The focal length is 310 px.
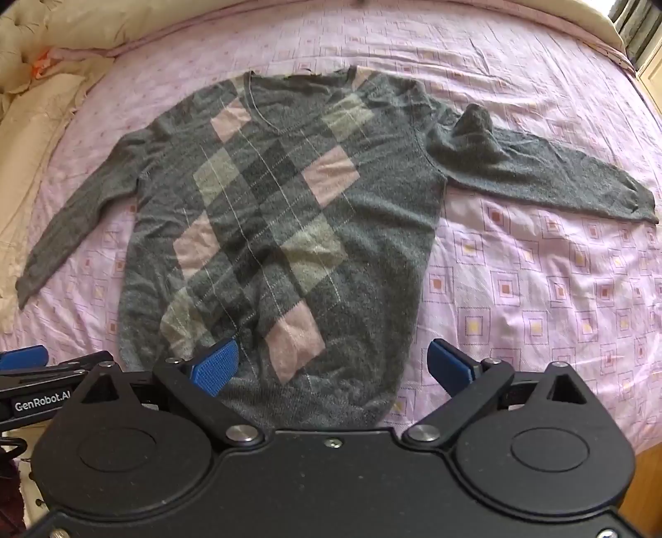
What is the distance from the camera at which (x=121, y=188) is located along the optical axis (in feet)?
1.23

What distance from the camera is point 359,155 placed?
14.17 inches

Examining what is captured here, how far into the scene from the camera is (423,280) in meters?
0.32

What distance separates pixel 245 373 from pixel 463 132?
39.2cm

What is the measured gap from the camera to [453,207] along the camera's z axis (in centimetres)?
33.7

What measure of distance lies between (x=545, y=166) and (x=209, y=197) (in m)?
0.45

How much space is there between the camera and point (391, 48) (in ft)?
1.38

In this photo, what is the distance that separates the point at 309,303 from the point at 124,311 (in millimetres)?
245

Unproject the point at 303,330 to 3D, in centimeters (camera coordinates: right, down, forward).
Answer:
(-3.2, 5.9, 31.2)

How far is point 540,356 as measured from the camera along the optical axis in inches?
11.17

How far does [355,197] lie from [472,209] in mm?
139

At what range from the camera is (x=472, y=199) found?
33.4cm

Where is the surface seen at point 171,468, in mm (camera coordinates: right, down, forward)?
(-30, 36, 43)

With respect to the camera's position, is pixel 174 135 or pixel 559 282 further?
pixel 174 135

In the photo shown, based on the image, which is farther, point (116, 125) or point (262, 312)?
point (116, 125)

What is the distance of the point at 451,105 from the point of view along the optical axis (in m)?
0.38

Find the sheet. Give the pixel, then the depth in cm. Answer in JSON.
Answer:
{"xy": [537, 289], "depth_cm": 30.4}
